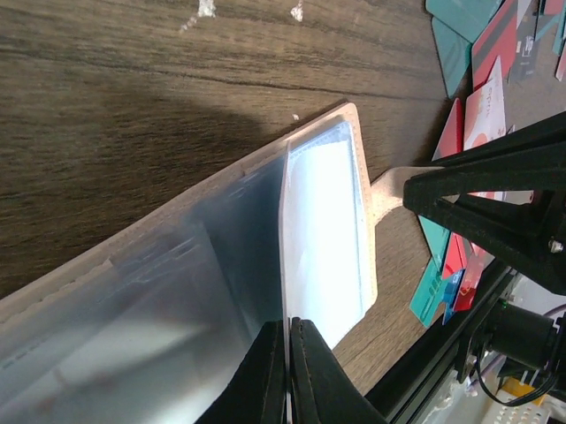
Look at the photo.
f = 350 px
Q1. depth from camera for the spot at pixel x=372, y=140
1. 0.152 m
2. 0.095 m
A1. 1

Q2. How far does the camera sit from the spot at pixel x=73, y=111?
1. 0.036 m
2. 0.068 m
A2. 2

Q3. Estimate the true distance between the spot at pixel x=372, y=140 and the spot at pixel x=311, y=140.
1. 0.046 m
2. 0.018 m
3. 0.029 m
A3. 1

